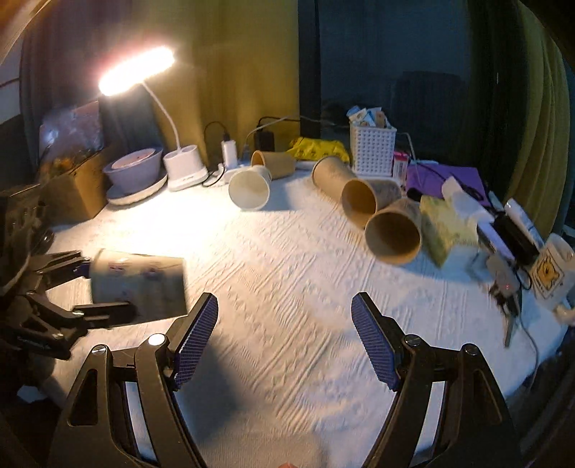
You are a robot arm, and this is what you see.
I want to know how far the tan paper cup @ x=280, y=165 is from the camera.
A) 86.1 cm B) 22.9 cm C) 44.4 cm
C) 44.4 cm
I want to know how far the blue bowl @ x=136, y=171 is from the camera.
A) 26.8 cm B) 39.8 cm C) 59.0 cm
B) 39.8 cm
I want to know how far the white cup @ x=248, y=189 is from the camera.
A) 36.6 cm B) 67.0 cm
A) 36.6 cm
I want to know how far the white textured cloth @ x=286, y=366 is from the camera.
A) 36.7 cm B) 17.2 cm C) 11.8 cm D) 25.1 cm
B) 17.2 cm
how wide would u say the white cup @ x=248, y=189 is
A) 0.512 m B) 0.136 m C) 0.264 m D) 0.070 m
D) 0.070 m
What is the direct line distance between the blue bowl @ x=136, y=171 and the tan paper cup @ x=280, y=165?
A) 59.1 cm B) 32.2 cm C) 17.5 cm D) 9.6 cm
B) 32.2 cm
